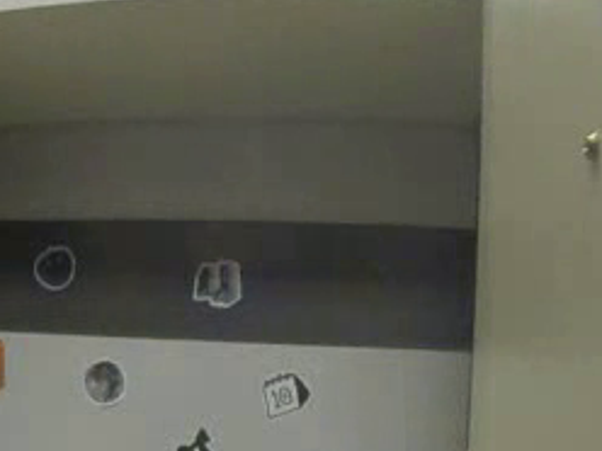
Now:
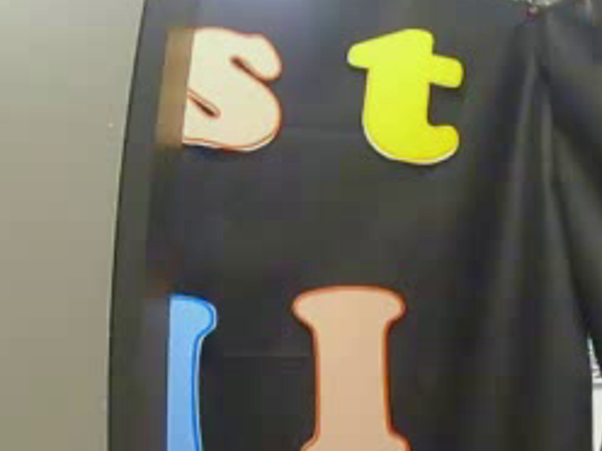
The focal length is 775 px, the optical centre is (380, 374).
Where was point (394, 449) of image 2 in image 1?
out of view
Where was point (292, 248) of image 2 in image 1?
hidden
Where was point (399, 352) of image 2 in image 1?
out of view
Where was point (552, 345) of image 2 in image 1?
out of view
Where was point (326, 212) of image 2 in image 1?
hidden
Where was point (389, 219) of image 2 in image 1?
out of view
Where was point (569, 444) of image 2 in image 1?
out of view
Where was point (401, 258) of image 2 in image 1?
out of view
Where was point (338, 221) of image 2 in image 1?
out of view
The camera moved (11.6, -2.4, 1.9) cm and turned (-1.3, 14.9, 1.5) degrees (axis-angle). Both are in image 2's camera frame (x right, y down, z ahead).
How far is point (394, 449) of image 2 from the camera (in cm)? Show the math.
In image 1: out of view, so can't triangulate
Estimated depth ≈ 121.6 cm
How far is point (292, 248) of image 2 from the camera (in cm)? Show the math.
In image 1: hidden, so can't triangulate
Estimated depth ≈ 117.4 cm
